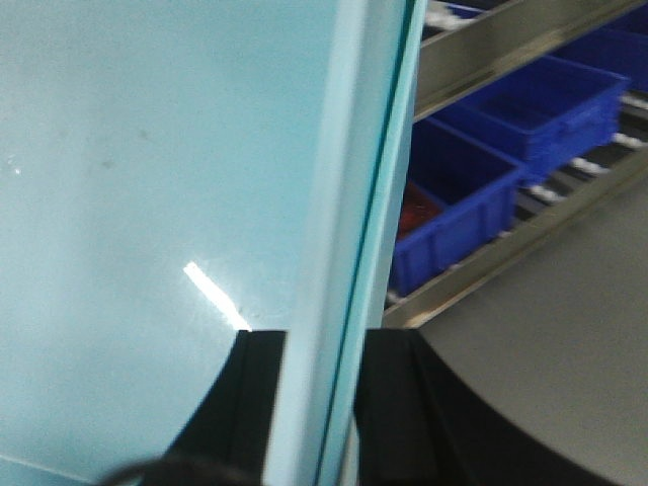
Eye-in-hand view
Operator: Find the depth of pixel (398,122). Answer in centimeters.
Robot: 11.5 cm
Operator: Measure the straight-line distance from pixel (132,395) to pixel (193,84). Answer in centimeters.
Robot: 13.8 cm
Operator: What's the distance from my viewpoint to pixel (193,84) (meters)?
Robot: 0.219 m
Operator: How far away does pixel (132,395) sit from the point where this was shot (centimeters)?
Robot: 21.8 cm
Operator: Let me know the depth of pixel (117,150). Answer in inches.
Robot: 8.8 in
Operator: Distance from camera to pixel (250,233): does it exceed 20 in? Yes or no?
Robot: no
